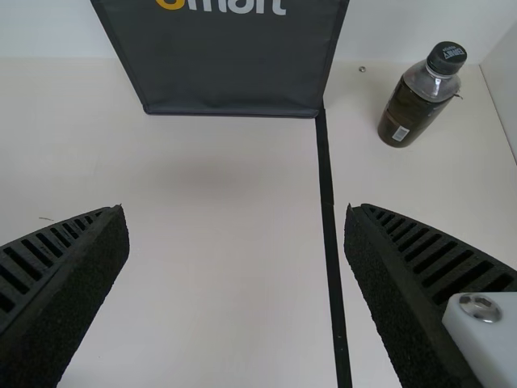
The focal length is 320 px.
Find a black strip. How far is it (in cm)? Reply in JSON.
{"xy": [342, 356], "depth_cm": 38.4}
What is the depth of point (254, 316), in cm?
40.3
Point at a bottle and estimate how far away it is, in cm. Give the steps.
Pixel: (430, 84)
Endpoints: (382, 139), (461, 47)
Size in the image = √((461 - 382)² + (139 - 47)²) = 121 px
Real size ≈ 16.4 cm
Distance = focal length × real size / size in the image = 320 × 16.4 / 121 = 43.4 cm
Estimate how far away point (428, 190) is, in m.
0.48
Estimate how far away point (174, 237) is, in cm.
44.8
